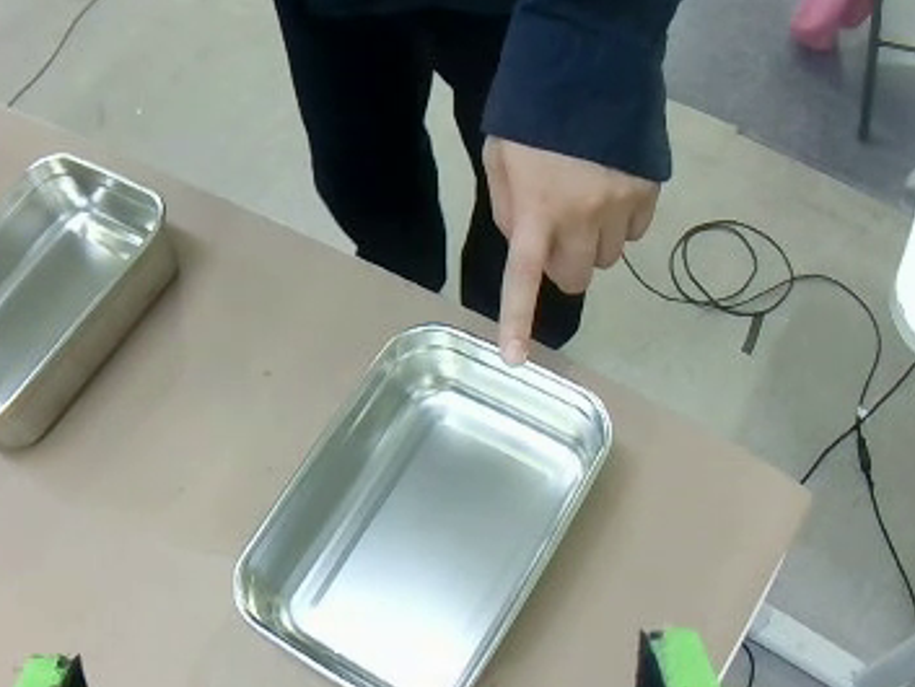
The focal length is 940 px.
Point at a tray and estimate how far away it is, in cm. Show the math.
Position in the image: (405, 543)
Endpoints: (326, 672), (509, 368)
Apparent size = sqrt((509 - 326)^2 + (672 - 368)^2) = 355 px
Real size: about 18.2 cm
Distance from the camera = focal length * real size / apparent size = 940 * 18.2 / 355 = 48.2 cm
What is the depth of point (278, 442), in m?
0.53
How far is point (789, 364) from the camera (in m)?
1.46
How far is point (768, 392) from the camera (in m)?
1.45
